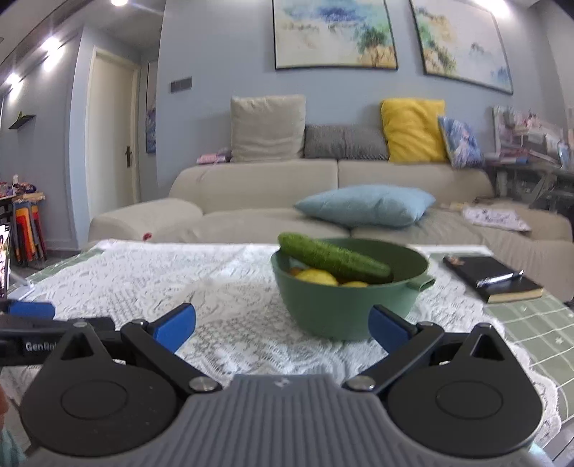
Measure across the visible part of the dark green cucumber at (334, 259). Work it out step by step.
Real size ≈ 3.8 cm
Opposite edges: (330, 273), (339, 246)
Size in the image = sqrt((339 - 330)^2 + (273 - 246)^2) = 28 px
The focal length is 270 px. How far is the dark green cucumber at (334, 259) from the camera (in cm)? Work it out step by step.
Depth = focal length * real size / size in the image = 270 * 3.8 / 28 = 36.6 cm
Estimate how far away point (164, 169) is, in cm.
173.1
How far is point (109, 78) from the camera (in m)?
2.103
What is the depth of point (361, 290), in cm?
23.9
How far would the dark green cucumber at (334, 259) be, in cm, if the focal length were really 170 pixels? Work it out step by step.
Depth = focal length * real size / size in the image = 170 * 3.8 / 28 = 23.1 cm
